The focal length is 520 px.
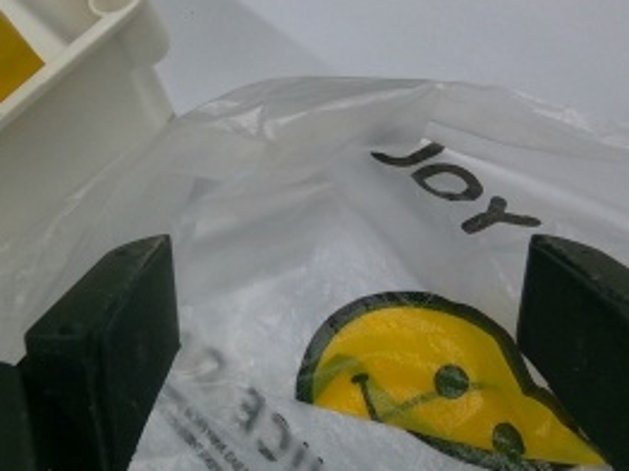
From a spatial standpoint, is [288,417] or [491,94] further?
[288,417]

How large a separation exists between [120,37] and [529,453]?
19.3 centimetres

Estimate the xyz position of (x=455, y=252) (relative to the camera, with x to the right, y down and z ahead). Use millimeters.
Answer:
(50, 6, 185)

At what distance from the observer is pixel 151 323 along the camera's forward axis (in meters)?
0.086

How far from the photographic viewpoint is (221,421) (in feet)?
0.624

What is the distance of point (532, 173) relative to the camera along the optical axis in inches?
7.90

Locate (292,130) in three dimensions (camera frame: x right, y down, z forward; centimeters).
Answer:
(-0.6, -2.8, 14.0)

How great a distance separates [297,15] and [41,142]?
14.3 cm

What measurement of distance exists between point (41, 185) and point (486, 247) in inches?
6.29

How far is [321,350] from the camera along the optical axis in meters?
0.195

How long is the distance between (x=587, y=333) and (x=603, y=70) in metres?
0.183

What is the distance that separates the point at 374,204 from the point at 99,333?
15.6 cm

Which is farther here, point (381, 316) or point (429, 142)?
point (429, 142)

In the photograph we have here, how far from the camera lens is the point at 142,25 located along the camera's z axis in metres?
0.175

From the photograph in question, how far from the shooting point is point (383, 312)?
19.6 centimetres

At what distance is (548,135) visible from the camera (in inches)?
6.20

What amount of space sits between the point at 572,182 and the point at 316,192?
0.099m

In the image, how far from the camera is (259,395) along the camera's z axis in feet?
0.630

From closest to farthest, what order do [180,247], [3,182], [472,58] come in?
[3,182], [180,247], [472,58]

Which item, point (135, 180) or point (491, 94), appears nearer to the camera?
point (491, 94)

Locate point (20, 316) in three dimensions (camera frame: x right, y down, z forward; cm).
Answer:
(-9.6, 2.7, 17.0)

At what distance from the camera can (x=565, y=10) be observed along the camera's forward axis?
0.237m

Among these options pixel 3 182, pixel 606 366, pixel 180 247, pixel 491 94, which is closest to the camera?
pixel 606 366
